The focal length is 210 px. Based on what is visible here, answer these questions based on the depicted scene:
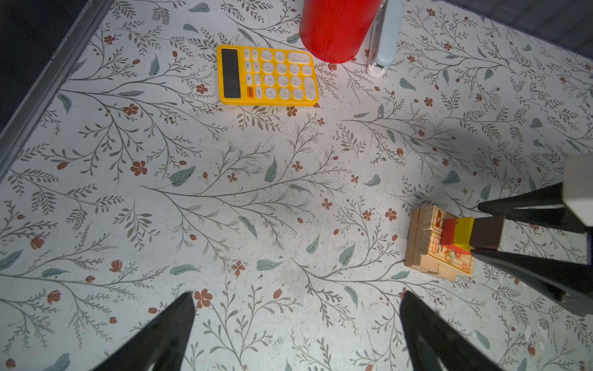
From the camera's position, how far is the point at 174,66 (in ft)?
0.955

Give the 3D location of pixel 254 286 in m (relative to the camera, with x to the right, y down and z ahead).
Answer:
(-0.048, 0.110, 0.243)

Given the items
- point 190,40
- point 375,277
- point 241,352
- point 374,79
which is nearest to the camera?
point 241,352

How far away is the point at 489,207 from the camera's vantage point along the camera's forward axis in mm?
219

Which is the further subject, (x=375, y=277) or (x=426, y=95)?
(x=426, y=95)

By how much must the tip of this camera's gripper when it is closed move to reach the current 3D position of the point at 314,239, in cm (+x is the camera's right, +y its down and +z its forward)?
(2.4, 1.4, 17.3)

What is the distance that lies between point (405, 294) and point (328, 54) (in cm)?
32.9

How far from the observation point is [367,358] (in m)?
0.244

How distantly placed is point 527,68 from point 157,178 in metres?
0.677

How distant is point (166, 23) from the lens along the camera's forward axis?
30.5 centimetres

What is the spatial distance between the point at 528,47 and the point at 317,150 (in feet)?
1.682

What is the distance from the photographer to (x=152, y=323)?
2.90 inches

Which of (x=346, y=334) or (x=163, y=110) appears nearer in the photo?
(x=346, y=334)

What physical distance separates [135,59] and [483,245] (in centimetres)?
46.3

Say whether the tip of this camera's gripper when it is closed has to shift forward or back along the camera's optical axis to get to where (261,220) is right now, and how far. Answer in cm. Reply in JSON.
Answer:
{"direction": "forward", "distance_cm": 16.8}

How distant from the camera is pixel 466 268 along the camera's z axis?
24.5 cm

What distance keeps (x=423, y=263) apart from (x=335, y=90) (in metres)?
0.256

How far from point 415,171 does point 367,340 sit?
225 mm

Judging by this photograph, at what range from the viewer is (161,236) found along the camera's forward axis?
9.43 inches

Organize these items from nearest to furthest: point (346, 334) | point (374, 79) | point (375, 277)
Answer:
point (346, 334)
point (375, 277)
point (374, 79)

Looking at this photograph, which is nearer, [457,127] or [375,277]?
[375,277]

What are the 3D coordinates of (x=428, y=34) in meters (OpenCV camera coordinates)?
(0.247, -0.263, 0.389)

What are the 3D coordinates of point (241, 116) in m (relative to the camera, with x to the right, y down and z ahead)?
(-0.077, -0.090, 0.290)

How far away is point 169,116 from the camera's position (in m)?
0.274

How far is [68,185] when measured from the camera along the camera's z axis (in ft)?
0.774

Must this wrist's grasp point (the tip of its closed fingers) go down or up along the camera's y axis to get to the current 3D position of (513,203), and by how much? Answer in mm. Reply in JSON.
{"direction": "up", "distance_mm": 34}

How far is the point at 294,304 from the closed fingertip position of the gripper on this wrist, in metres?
0.171
